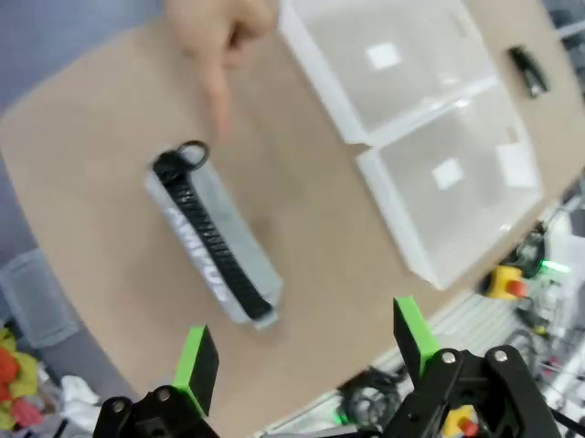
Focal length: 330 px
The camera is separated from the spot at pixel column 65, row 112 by 34 cm.
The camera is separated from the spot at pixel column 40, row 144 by 34 cm.
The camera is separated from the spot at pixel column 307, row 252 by 44 cm.
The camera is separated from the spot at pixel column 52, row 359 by 109 cm.
